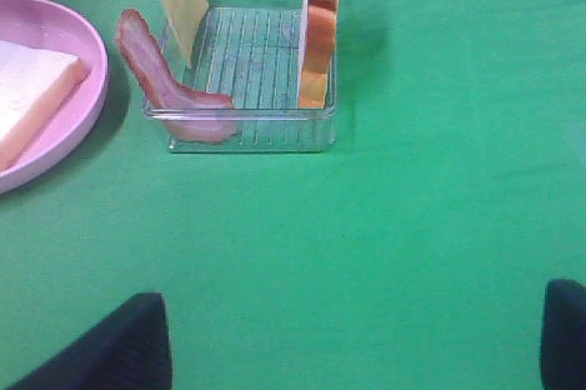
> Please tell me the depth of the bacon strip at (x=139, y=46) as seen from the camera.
422 mm.
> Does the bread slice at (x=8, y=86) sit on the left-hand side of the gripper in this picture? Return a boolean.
True
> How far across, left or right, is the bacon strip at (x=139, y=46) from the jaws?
134 mm to the left.
